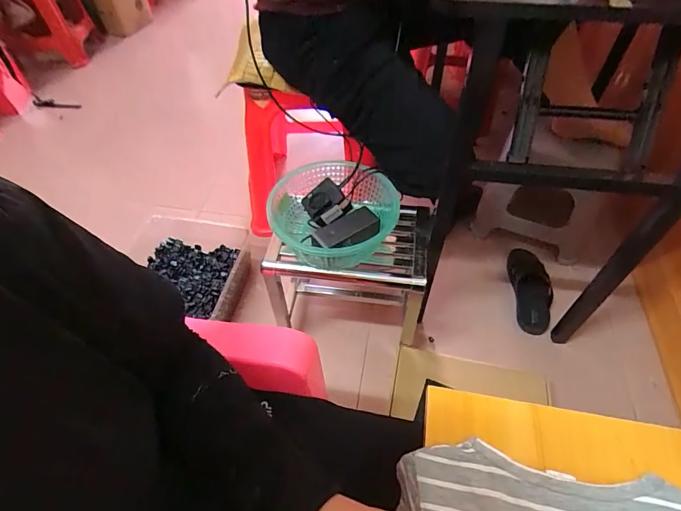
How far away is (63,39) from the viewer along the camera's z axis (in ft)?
6.639

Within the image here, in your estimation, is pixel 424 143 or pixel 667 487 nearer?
pixel 667 487

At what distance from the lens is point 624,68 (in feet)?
4.280

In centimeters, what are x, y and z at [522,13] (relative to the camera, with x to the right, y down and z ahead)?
(20.6, -27.4, 45.3)

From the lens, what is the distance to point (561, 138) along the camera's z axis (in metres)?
1.052

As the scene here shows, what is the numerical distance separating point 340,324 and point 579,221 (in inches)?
27.77

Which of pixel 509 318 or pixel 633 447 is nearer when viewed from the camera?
pixel 633 447

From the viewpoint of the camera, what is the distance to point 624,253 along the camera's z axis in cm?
74.6

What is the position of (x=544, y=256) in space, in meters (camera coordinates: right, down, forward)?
(0.599, 0.003, 1.176)

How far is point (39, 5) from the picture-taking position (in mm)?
1916

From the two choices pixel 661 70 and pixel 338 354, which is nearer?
pixel 661 70

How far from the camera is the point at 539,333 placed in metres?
1.013

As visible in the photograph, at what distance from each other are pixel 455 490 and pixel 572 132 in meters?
0.984

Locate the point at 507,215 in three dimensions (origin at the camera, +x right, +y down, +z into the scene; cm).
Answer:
(48.6, -11.7, 116.1)

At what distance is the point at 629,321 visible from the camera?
1.027m

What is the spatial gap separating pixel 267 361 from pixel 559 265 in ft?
3.325

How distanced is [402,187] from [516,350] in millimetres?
517

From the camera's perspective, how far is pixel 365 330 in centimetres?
101.7

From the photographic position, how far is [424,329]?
1.064 meters

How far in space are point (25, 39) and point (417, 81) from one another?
229.7 centimetres

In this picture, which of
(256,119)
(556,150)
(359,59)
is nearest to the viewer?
(359,59)

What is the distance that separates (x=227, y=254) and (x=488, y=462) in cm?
88.1

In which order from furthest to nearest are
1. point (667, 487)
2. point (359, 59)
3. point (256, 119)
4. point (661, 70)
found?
point (256, 119) > point (359, 59) > point (661, 70) > point (667, 487)
